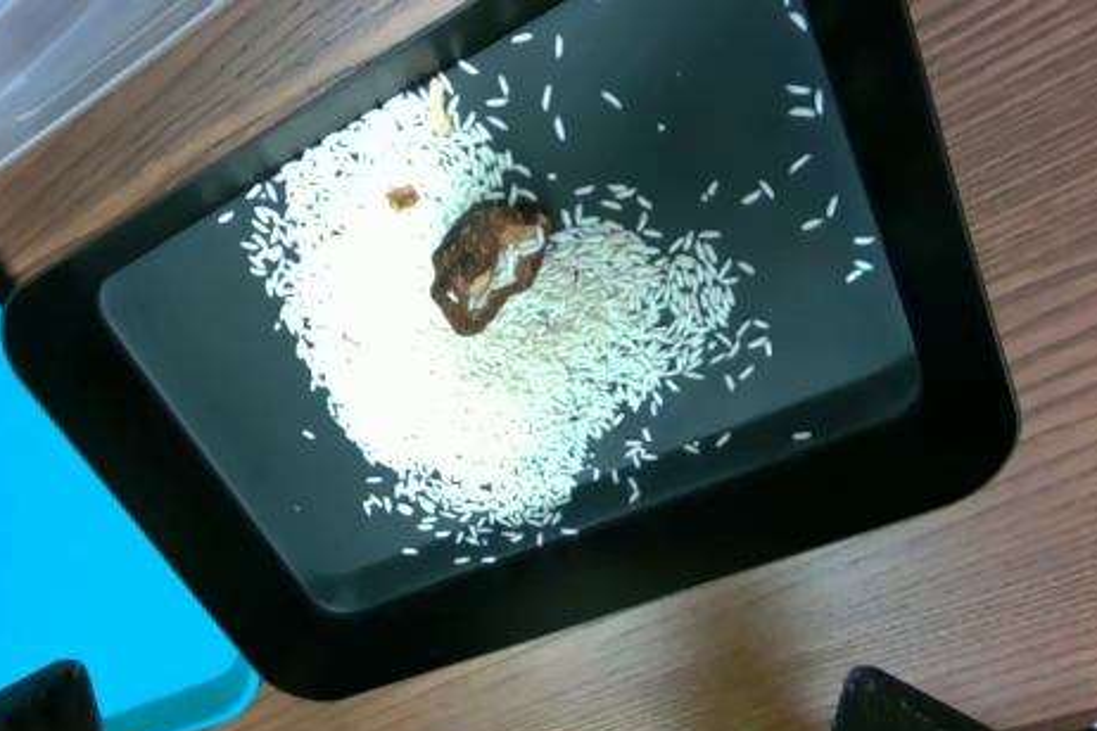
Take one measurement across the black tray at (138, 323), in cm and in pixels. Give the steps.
Physical size ≈ 27.1 cm
Edges: (85, 455), (948, 177)
Size in pixels = √((948 - 85)² + (455 - 177)²) = 907 px
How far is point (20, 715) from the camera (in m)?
0.079
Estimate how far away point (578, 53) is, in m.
0.220
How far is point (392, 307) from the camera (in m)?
0.260
